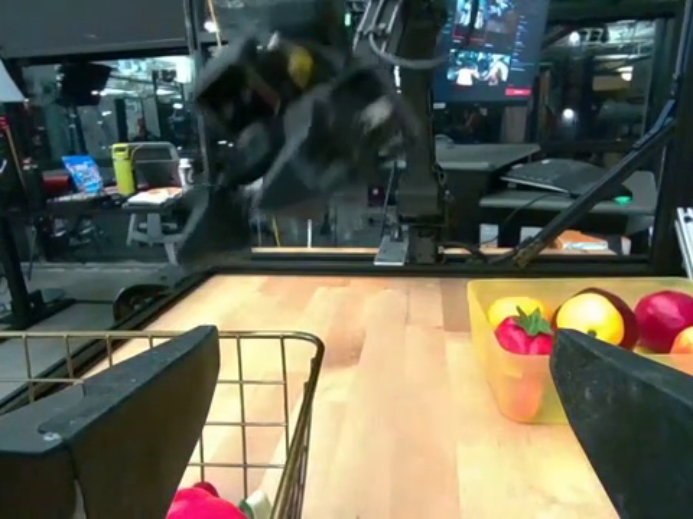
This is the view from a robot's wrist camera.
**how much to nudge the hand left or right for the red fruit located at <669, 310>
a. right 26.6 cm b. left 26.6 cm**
a

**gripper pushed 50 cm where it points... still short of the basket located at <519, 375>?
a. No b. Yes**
a

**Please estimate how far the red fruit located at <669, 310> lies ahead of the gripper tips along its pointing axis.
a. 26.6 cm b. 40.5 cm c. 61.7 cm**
a

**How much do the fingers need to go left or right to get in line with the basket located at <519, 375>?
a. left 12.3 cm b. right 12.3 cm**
b

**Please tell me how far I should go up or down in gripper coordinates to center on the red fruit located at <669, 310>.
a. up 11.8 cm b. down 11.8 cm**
b

